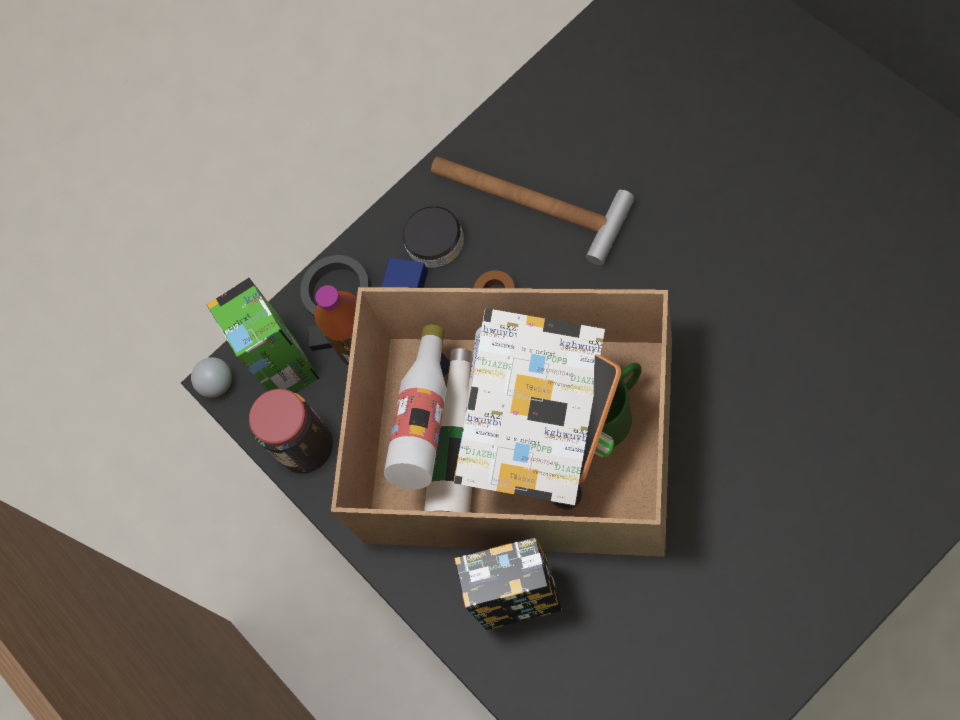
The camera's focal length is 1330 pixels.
Prompt: How long would a straight line from the point at (82, 136) to the box seen at (261, 338) be? Tell me briefly.
Response: Around 1.66 m.

Prompt: Not the pixel distance, the real one: how far is the jar seen at (290, 431) from the book seen at (529, 406)? Tell me briefly.
Response: About 0.31 m, straight-line.

Prompt: What depth does the camera see the box seen at (261, 338) at? Tell me briefly.
Response: Close to 1.71 m.

Prompt: At what distance from the camera does the can seen at (433, 236) appear? Tell me briefly.
Response: Around 1.90 m.

Prompt: Estimate the camera's range to the book seen at (529, 406). Tell me briefly.
Response: Estimated at 1.65 m.

Prompt: Distance of the jar seen at (290, 431) from the lens? Answer in a sentence.
Response: It's 1.71 m away.

